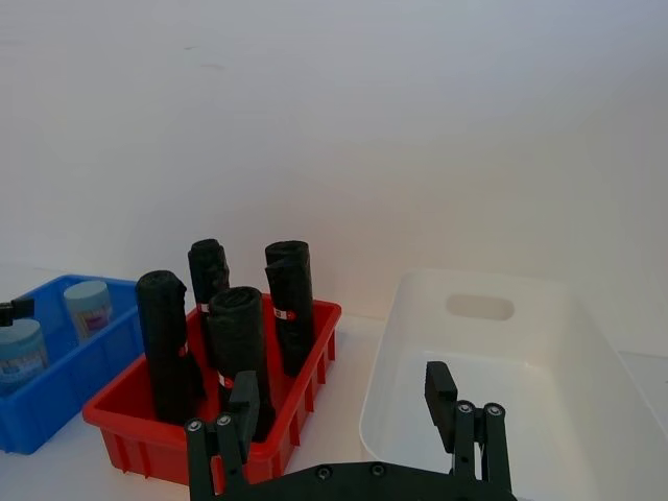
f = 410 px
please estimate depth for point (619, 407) 321 mm
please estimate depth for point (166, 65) 565 mm
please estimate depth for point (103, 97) 607 mm
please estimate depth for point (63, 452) 391 mm
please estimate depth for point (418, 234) 550 mm
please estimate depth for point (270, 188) 586 mm
